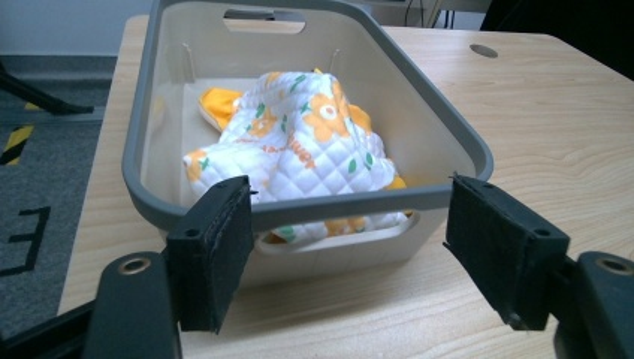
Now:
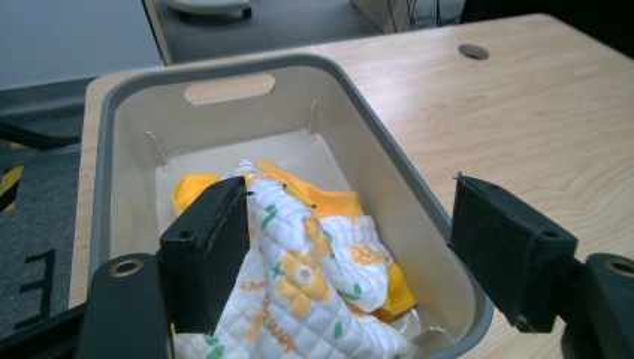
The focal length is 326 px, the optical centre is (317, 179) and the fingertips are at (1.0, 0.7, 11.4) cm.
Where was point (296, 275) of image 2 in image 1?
[321, 111]
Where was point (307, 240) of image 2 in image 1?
[333, 91]
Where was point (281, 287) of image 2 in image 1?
[307, 119]
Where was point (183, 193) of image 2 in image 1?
[209, 100]
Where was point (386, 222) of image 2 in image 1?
[394, 146]
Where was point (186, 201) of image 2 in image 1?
[211, 106]
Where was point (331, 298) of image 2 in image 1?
[349, 138]
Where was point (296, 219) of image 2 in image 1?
[325, 77]
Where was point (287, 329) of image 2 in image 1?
[309, 149]
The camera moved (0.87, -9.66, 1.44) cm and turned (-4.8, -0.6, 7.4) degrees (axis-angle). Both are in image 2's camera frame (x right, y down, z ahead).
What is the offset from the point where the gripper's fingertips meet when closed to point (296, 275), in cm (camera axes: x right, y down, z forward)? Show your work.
In image 1: (321, 111)
Lens distortion: small
With the camera's turn undone = (321, 111) rotated by (4.8, 0.6, -7.4) degrees = (314, 82)
Shift in y = 82 - 275 = -193 px
Pixels from centre = 82 - 179 = -97 px
Depth = (focal length * move down - pixels from centre * move ahead) / shift = (326 * (-9.66) - (-97) * 1.44) / (-193) = (-3149.16 - (-139.68)) / (-193) = -3009.48 / (-193) = 15.6 cm
Right of the camera = (x - centre x) * depth / focal length = (296 - 317) * 15.6 / 326 = -1.0 cm
Down from the camera = (y - centre y) * depth / focal length = (275 - 179) * 15.6 / 326 = 4.6 cm
Offset = (right, down, depth) - fingertips = (-1.0, 4.6, 15.6) - (1.0, 0.7, 11.4) = (-2.0, 3.9, 4.2) cm
If I closed now, would that point be between the fingertips? no
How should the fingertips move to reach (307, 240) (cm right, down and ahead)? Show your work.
In image 1: (333, 91)
Lens distortion: small
With the camera's turn undone = (333, 91) rotated by (4.8, 0.6, -7.4) degrees = (323, 59)
Shift in y = 59 - 240 = -181 px
Pixels from centre = 59 - 179 = -120 px
Depth = (focal length * move down - pixels from centre * move ahead) / shift = (326 * (-9.66) - (-120) * 1.44) / (-181) = (-3149.16 - (-172.8)) / (-181) = -2976.36 / (-181) = 16.4 cm
Right of the camera = (x - centre x) * depth / focal length = (307 - 317) * 16.4 / 326 = -0.5 cm
Down from the camera = (y - centre y) * depth / focal length = (240 - 179) * 16.4 / 326 = 3.1 cm
Offset = (right, down, depth) - fingertips = (-0.5, 3.1, 16.4) - (1.0, 0.7, 11.4) = (-1.5, 2.4, 5.0) cm
If I closed now, would that point be between the fingertips? no
